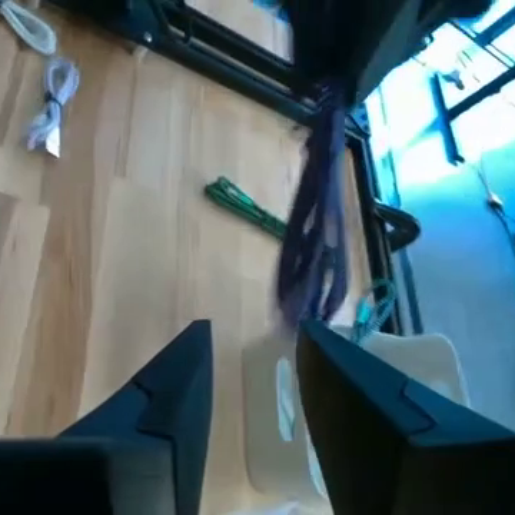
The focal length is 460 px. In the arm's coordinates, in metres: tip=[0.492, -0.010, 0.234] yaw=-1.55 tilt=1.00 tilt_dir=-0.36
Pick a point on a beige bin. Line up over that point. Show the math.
Beige bin: pixel (285, 474)
Spot straight below the gripper: (42, 455)
Offset right in the picture ~ 0.156 m
Offset up in the picture ~ -0.005 m
Picture right, in the arm's axes = (cos(yaw), sin(yaw)) = (cos(-1.55), sin(-1.55)) = (0.021, -1.000)
Picture up, in the arm's axes = (-sin(yaw), cos(yaw)) = (1.000, 0.021)
Move = offset right * picture right + offset up * picture up = 0.156 * (0.021, -1.000) + (-0.005) * (1.000, 0.021) = (-0.002, -0.156) m
Target = tip + move = (0.492, -0.010) + (-0.002, -0.156) = (0.490, -0.166) m
Distance to move = sqrt((-0.002)**2 + (-0.156)**2) = 0.156 m
Lined up already (within 0.02 m)? 0.156 >= 0.02, so no
